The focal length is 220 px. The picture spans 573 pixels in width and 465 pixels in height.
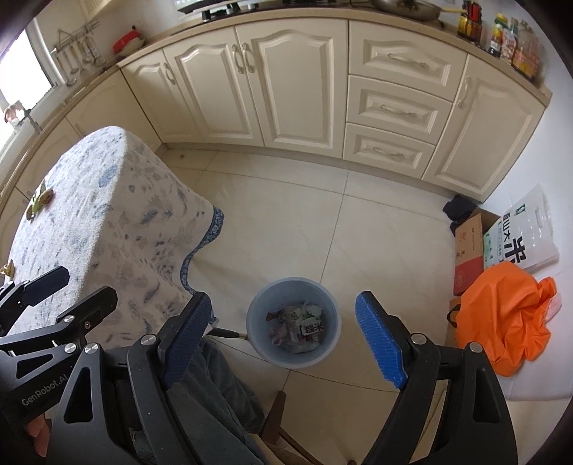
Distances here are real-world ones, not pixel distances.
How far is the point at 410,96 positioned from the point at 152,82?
1.236 metres

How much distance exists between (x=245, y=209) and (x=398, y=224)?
0.715m

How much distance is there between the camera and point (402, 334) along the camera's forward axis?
0.072m

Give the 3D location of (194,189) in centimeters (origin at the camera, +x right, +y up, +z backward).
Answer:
(-48.6, 25.8, -116.3)

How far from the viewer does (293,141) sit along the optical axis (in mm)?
1015

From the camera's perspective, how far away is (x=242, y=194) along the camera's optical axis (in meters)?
1.085

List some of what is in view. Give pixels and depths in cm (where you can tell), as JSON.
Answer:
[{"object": "box", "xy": [471, 247], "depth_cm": 66.0}, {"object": "white sack", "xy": [523, 233]}, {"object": "orange bag", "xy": [501, 318]}, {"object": "wrapper", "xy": [39, 200]}, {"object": "scrap", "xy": [7, 268]}, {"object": "bin", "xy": [292, 327], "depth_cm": 70.8}]

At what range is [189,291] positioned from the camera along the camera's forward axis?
41.3 cm

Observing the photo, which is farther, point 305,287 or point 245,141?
point 245,141

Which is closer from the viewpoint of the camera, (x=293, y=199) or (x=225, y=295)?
(x=225, y=295)

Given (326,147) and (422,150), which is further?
(326,147)

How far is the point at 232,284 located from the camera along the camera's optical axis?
876 millimetres

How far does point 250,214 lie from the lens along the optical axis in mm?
1023

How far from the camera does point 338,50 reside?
532mm

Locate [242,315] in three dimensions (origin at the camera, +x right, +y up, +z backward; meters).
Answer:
(-0.149, -0.311, -0.812)

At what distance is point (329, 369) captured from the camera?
0.677 m

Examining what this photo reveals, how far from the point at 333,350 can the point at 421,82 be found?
1.003 m

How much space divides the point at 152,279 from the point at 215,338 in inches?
24.74
